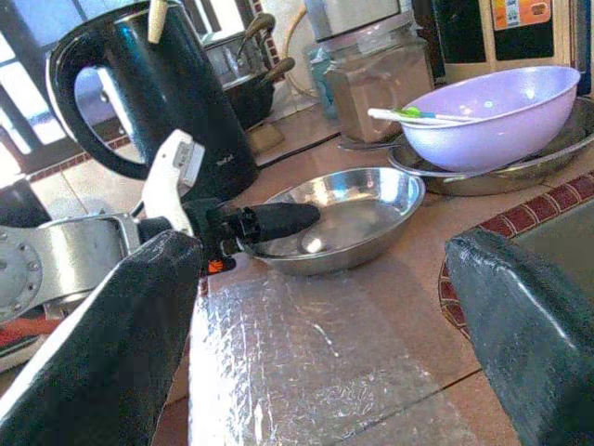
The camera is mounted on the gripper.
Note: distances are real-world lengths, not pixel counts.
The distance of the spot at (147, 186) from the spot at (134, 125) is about 8.6 inches.
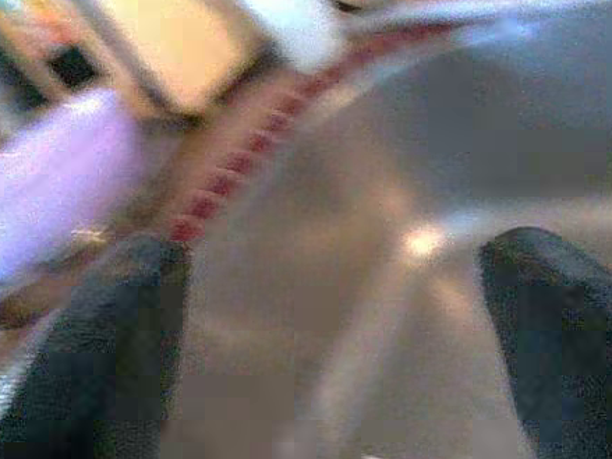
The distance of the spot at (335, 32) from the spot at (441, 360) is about 8.5 inches.
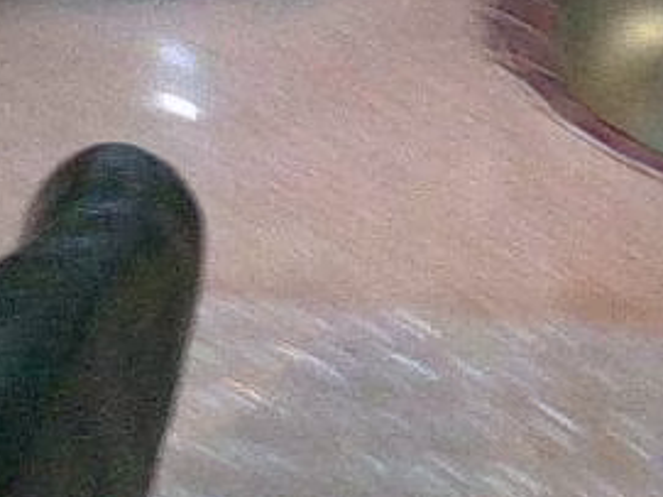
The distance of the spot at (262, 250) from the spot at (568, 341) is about 2.3 inches.
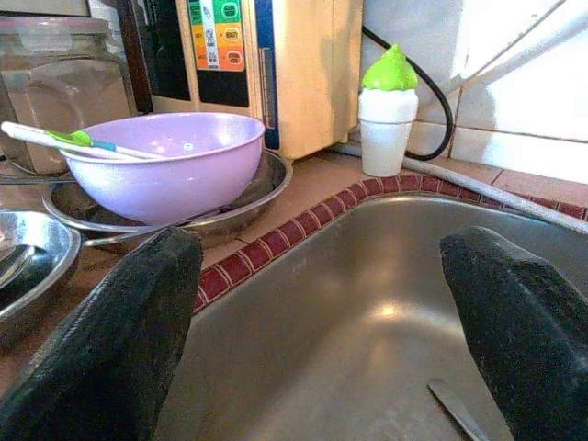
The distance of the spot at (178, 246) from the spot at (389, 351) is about 12.6 inches.
